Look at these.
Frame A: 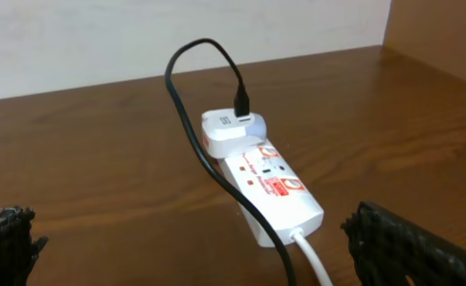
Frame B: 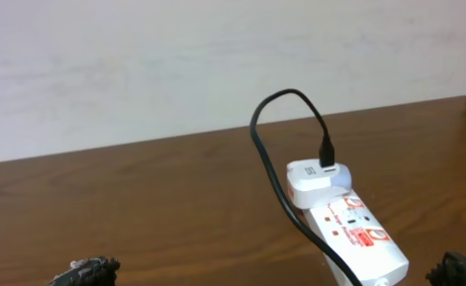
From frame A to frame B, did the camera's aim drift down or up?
up

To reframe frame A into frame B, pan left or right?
left

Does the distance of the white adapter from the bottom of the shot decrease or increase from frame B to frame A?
increase

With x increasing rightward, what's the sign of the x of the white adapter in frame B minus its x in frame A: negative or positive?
positive

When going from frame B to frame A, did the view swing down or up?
down

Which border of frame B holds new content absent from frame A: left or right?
left

